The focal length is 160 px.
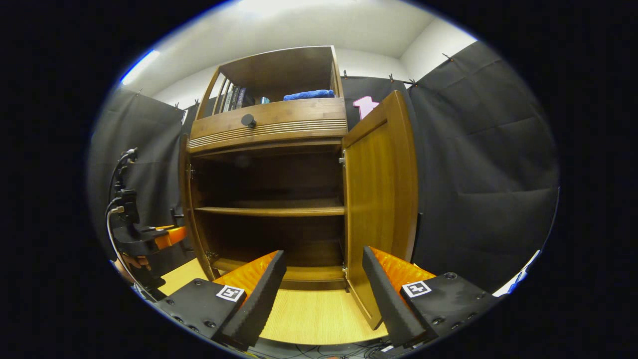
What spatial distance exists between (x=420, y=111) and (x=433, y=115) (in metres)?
0.152

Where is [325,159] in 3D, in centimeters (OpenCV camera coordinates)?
(2.9, -13.9, 80.4)

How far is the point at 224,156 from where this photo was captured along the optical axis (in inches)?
20.56

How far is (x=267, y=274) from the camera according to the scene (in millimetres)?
94

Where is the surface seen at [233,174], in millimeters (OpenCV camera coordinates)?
(-472, -56, 776)

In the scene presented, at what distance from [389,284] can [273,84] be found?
3.492 ft

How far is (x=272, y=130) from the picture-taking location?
42.7 centimetres

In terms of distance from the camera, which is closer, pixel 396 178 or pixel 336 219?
pixel 396 178

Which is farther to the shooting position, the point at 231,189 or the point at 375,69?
the point at 375,69

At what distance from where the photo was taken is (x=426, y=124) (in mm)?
916

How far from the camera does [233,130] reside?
1.399 ft

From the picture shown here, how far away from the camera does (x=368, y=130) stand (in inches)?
9.55

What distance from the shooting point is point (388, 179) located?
20.0cm

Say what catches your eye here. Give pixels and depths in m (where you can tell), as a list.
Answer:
- blue cloth (309, 94): 0.460 m
- floor (313, 313)
- shelf (269, 209): 0.526 m
- round knob (247, 120): 0.388 m

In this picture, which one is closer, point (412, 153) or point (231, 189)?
point (412, 153)

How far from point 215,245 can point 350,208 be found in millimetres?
584

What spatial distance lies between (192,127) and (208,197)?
33.3 cm

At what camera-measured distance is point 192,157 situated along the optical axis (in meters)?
0.437
